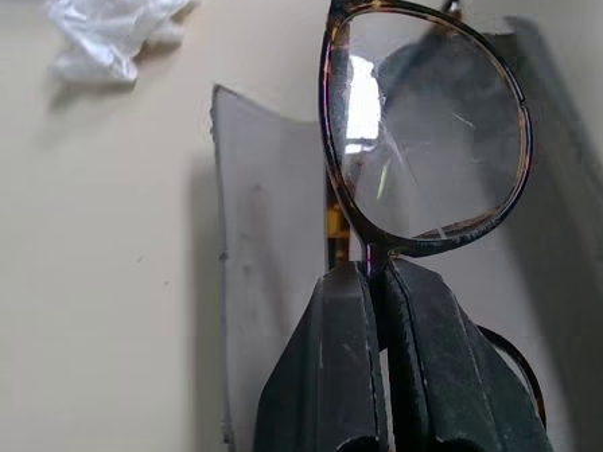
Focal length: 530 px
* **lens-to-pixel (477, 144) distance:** 12 cm
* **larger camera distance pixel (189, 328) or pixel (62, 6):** Pixel (62, 6)
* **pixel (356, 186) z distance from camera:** 11 cm
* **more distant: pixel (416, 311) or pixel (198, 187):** Pixel (198, 187)
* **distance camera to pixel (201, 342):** 18 cm
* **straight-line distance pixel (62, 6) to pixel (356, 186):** 19 cm
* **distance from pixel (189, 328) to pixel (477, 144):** 11 cm
